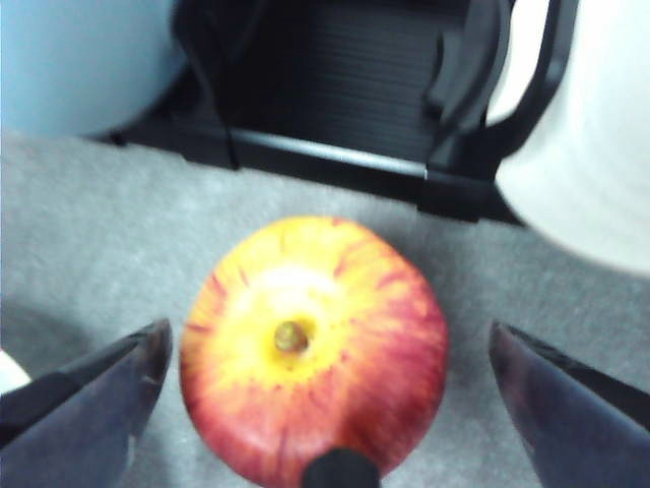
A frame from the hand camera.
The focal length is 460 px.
ok so the point at (x=300, y=159) and the point at (x=307, y=310), which one is further away from the camera in this shot point at (x=300, y=159)
Compute the depth of the point at (x=160, y=303) in camera coordinates. In metres, please. No need to be exact. Just the number. 0.18
depth of the point at (x=224, y=219)
In metres, please. No need to be exact. Just the number. 0.19
